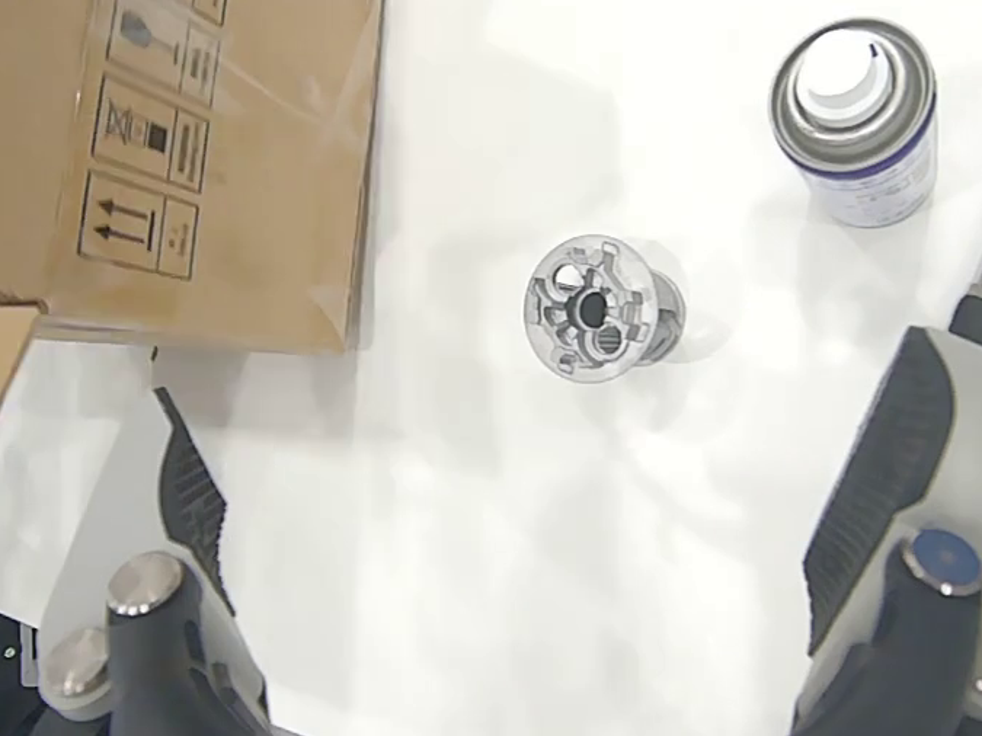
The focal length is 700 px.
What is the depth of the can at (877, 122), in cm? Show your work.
Real span ≈ 4.4 cm
Endpoints: (770, 122), (936, 122)
Span in pixels = 936 − 770 = 166 px
Distance from the camera = focal length × real span ÷ span in pixels = 700 × 4.4 ÷ 166 = 18.6 cm
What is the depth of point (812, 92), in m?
0.183
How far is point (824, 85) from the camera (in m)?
0.180
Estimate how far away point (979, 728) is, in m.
0.075
